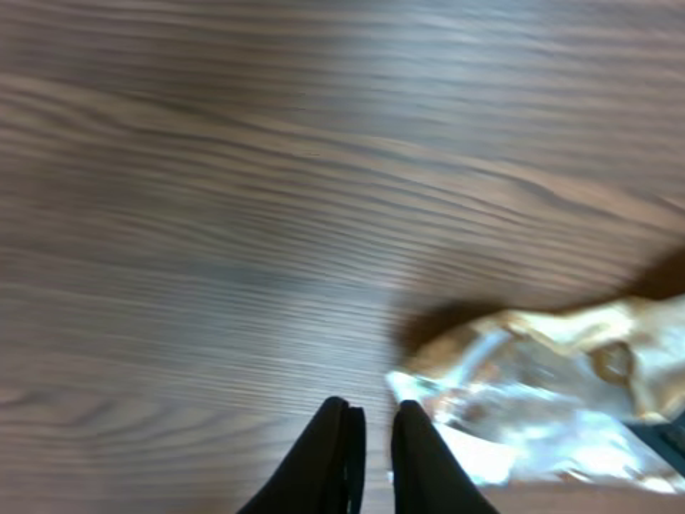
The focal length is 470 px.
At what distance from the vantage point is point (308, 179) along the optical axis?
21.3 cm

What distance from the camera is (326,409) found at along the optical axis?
0.09 meters

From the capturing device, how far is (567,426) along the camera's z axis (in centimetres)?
23.8

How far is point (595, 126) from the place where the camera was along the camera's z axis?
204mm

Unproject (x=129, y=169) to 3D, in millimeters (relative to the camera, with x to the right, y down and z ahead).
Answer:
(-94, -39, 210)

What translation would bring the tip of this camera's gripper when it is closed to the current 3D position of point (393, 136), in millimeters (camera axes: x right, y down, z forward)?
(17, -87, 110)

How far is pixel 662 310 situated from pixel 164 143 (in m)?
0.26

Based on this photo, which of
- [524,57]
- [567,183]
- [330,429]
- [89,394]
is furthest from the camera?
[89,394]

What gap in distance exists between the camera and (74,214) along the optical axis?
0.22m

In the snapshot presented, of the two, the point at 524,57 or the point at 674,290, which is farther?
the point at 674,290

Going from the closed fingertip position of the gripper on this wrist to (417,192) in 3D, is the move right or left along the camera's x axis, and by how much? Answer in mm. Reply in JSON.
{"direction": "right", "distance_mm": 30}

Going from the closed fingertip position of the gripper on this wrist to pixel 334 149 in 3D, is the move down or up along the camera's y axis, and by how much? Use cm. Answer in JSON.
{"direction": "up", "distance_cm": 8.2}

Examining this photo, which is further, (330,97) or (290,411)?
(290,411)

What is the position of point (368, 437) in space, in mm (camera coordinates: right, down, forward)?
(16, 108, 275)

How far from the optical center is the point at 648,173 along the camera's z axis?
212 mm

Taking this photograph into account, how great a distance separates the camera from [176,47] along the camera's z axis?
0.19 m

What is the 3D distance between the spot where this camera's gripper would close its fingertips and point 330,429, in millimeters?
19

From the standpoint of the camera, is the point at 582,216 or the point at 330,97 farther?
the point at 582,216

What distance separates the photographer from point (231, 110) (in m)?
0.20

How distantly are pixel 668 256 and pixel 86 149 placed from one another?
28.5 centimetres

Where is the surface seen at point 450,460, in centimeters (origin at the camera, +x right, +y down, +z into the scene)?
(1.6, 3.0, 6.7)

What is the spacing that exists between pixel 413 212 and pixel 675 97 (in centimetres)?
12.9

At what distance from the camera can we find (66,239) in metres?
0.22

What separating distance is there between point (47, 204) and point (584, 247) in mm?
256

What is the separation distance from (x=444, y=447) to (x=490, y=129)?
0.548 ft

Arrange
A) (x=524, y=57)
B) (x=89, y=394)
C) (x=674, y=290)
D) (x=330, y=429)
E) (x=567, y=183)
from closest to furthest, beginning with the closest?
1. (x=330, y=429)
2. (x=524, y=57)
3. (x=567, y=183)
4. (x=674, y=290)
5. (x=89, y=394)

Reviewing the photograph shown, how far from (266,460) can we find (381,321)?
0.380 ft
